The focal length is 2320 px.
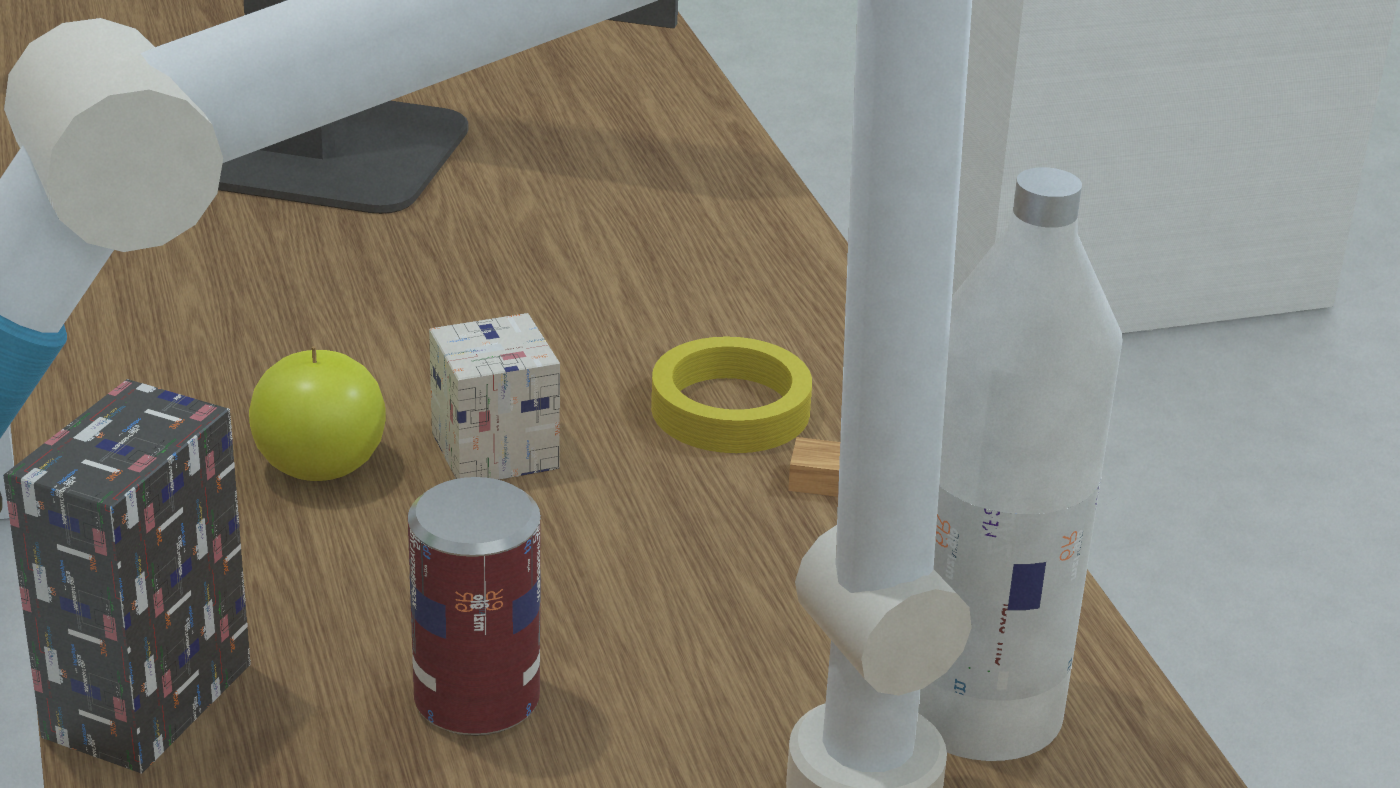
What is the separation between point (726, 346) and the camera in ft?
4.911

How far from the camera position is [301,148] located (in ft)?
5.687

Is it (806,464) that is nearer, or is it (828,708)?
(828,708)

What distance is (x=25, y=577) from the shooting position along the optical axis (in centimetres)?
112.9

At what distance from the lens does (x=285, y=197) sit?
169.4cm

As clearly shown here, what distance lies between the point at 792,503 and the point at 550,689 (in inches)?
8.90

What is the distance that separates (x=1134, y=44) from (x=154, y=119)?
7.376ft

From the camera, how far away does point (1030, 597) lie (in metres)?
1.145

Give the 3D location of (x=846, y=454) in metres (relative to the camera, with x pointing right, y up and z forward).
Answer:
(0.066, -0.027, 1.051)

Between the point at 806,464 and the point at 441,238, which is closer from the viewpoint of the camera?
the point at 806,464

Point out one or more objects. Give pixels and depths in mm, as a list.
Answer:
- bottle [1021, 472]: 1104 mm

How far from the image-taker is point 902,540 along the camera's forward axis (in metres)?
1.061

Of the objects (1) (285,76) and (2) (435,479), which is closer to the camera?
(1) (285,76)

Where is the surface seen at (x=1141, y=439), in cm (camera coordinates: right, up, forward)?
(55.0, -5.7, 289.8)

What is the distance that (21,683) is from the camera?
2.414 metres

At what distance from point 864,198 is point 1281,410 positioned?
2108 millimetres

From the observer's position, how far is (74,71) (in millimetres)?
786

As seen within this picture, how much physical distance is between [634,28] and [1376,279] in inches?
64.67
